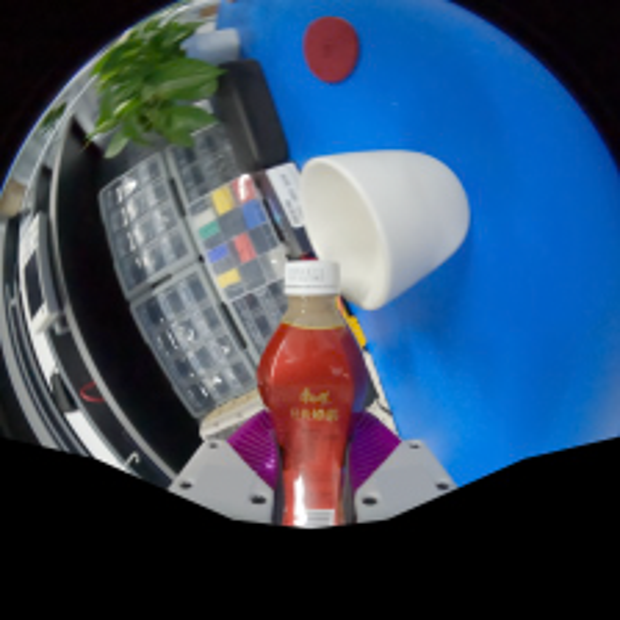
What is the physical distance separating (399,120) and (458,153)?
0.179ft

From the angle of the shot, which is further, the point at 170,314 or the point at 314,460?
the point at 170,314

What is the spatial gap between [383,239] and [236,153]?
1.295 ft

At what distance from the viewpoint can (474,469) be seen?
0.731 feet

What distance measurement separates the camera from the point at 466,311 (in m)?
0.171

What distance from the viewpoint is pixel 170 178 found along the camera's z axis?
0.381 metres

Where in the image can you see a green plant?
(153, 84)

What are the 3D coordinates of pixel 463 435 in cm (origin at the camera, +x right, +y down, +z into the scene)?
(19.9, 16.7, 23.5)

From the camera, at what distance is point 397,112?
123mm

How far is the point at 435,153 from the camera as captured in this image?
121 mm

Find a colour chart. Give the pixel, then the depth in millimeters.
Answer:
(244, 236), 387 millimeters

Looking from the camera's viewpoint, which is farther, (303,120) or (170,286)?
(170,286)

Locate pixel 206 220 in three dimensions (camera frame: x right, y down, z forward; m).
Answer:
(-0.185, -0.156, 0.377)

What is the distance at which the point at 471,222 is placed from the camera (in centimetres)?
12.7

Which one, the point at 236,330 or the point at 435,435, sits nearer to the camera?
the point at 435,435

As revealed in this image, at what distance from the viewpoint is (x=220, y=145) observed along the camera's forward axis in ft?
1.328

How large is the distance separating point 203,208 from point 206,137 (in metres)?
0.206

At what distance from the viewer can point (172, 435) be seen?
1.316 feet

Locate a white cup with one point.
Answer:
(383, 217)

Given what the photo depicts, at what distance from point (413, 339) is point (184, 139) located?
0.488 meters
